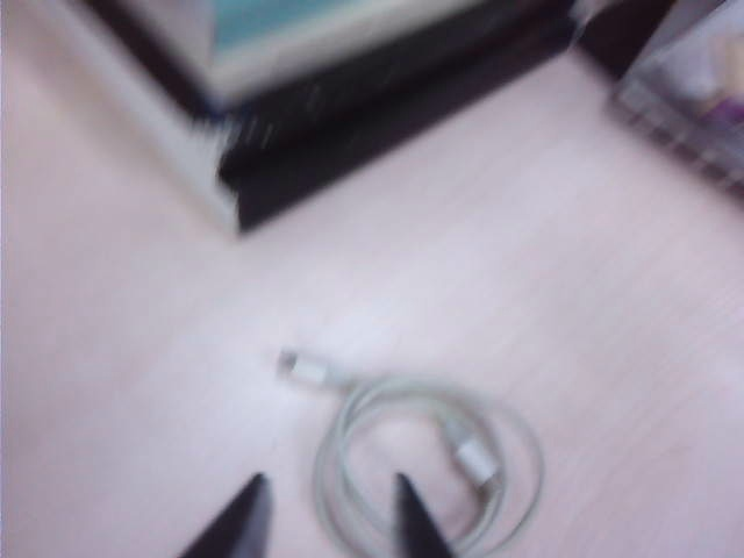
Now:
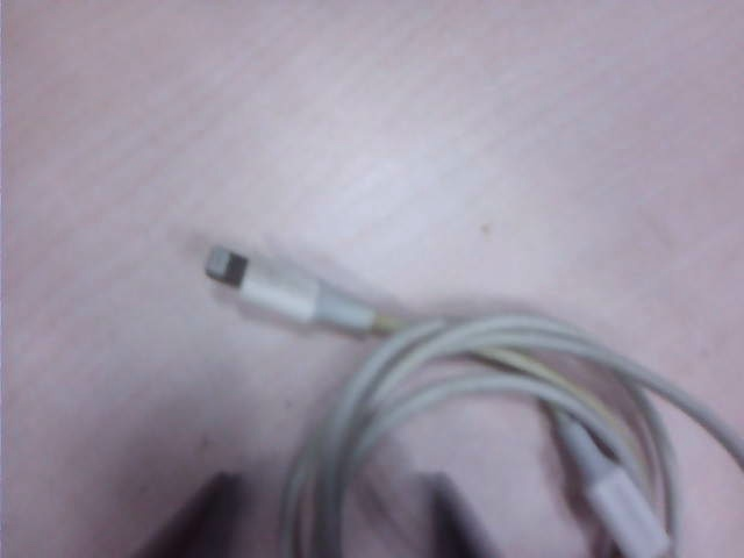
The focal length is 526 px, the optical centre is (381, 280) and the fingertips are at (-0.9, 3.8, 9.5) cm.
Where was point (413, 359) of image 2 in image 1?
[371, 393]
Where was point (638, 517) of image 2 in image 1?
[482, 454]
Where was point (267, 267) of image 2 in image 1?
[305, 357]
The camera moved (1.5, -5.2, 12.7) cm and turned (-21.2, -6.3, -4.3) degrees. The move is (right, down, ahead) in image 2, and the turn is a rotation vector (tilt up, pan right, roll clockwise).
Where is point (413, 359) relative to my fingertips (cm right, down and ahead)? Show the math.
Same point in image 1: (371, 393)
Lens distortion: small
Corrected for the turn = (371, 393) rotated by (21.2, 6.3, 4.3) degrees = (428, 197)
Shift in y = 197 − 359 = -162 px
Pixels from centre = 197 − 280 = -83 px
Depth = (focal length × move down − pixels from centre × move ahead) ÷ shift = (526 × (-5.2) − (-83) × 12.7) ÷ (-162) = (-2735.2 − (-1054.1)) ÷ (-162) = -1681.1 ÷ (-162) = 10.4 cm
Right of the camera = (x − centre x) × depth ÷ focal length = (413 − 381) × 10.4 ÷ 526 = 0.6 cm
Down from the camera = (y − centre y) × depth ÷ focal length = (359 − 280) × 10.4 ÷ 526 = 1.6 cm
Offset = (right, down, depth) − fingertips = (0.6, 1.6, 10.4) − (-0.9, 3.8, 9.5) = (1.5, -2.2, 0.9) cm
Between the fingers? no
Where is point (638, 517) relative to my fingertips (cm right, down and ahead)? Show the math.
Same point in image 1: (482, 454)
Lens distortion: small
Corrected for the turn = (482, 454) rotated by (21.2, 6.3, 4.3) degrees = (531, 264)
Shift in y = 264 − 517 = -253 px
Pixels from centre = 264 − 280 = -16 px
Depth = (focal length × move down − pixels from centre × move ahead) ÷ shift = (526 × (-5.2) − (-16) × 12.7) ÷ (-253) = (-2735.2 − (-203.2)) ÷ (-253) = -2532 ÷ (-253) = 10.0 cm
Right of the camera = (x − centre x) × depth ÷ focal length = (638 − 381) × 10.0 ÷ 526 = 4.9 cm
Down from the camera = (y − centre y) × depth ÷ focal length = (517 − 280) × 10.0 ÷ 526 = 4.5 cm
Offset = (right, down, depth) − fingertips = (4.9, 4.5, 10.0) − (-0.9, 3.8, 9.5) = (5.8, 0.7, 0.5) cm
Between the fingers? no
